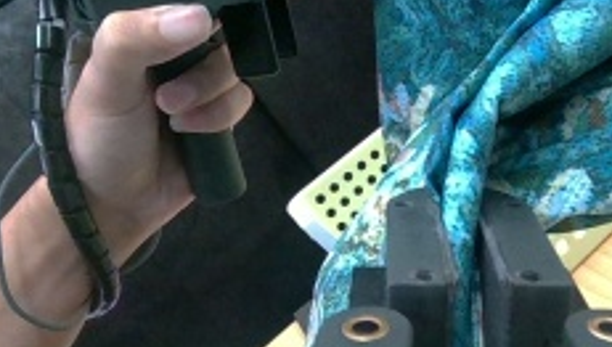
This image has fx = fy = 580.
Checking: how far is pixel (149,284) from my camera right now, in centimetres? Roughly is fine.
120
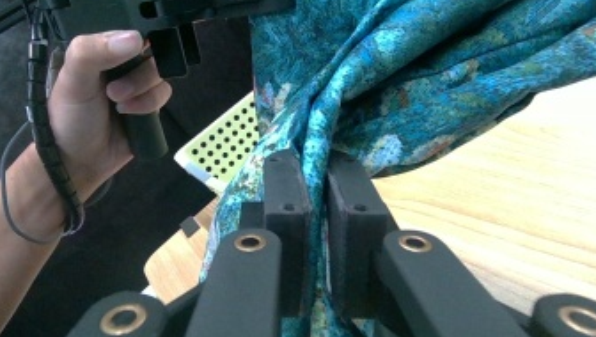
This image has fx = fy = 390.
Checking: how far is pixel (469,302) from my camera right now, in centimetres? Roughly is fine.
6
